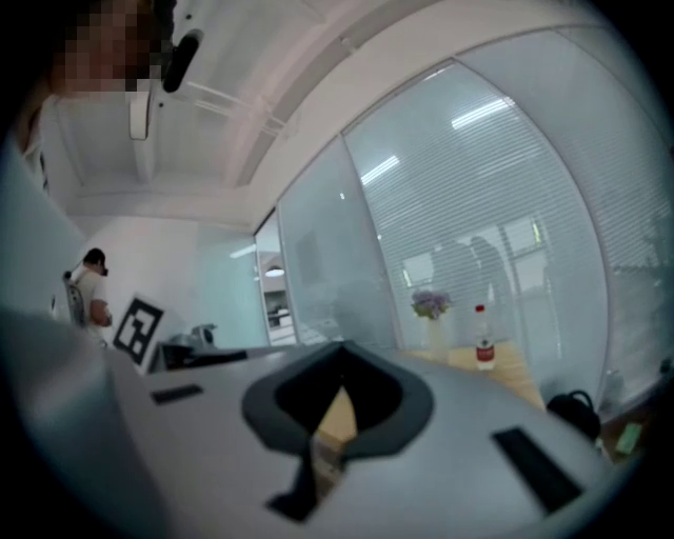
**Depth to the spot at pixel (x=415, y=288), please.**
It's roughly 76.6 cm from the lens.

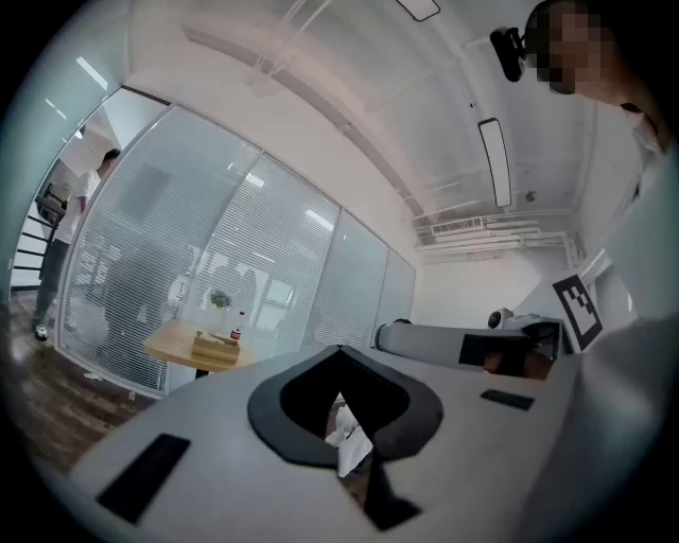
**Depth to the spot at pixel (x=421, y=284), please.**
It's roughly 307.4 cm from the lens.

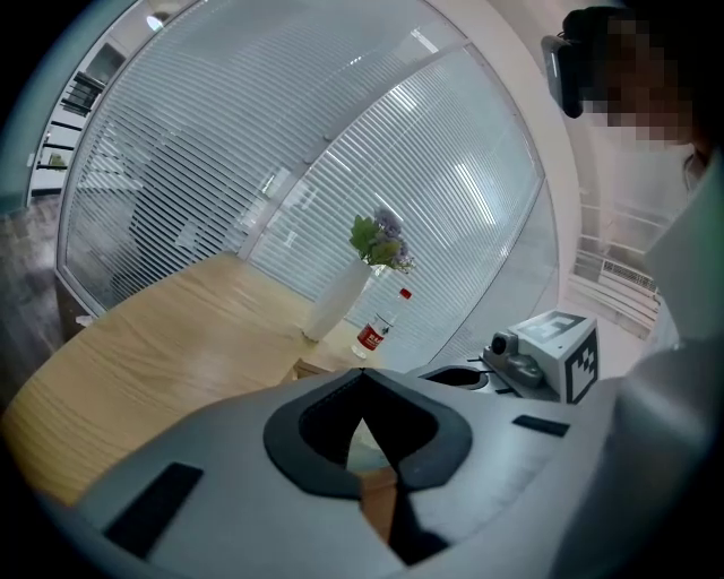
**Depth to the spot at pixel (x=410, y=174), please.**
It's roughly 55.1 cm from the lens.

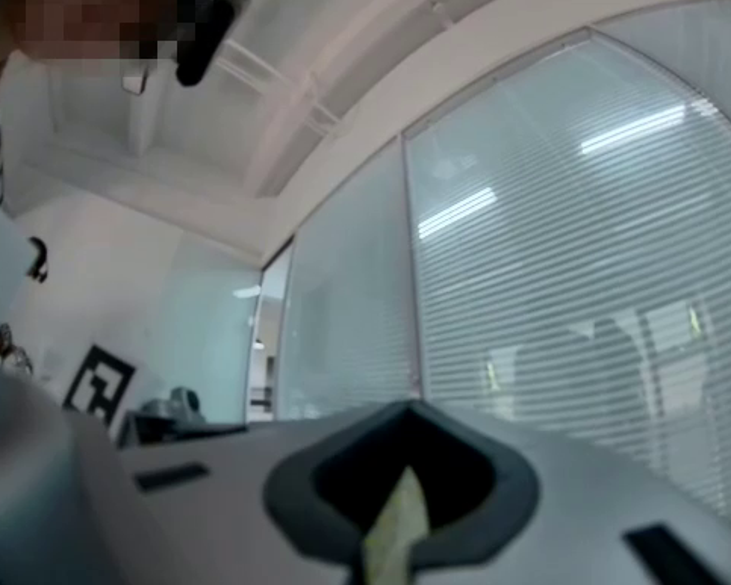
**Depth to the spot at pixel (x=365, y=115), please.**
It's roughly 152.0 cm from the lens.

